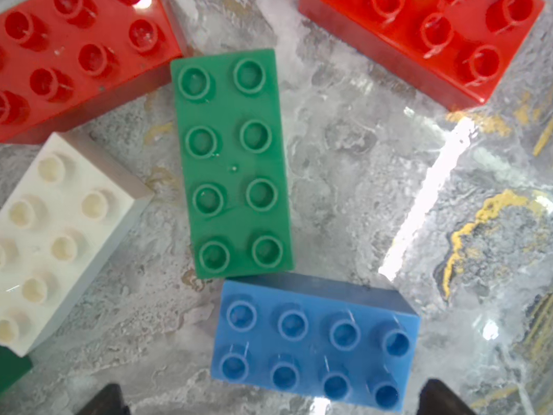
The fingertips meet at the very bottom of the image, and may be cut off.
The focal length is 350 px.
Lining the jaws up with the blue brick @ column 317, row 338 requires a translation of 1.4 cm to the right and 0.0 cm up.
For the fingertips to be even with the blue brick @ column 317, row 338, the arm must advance 1.9 cm.
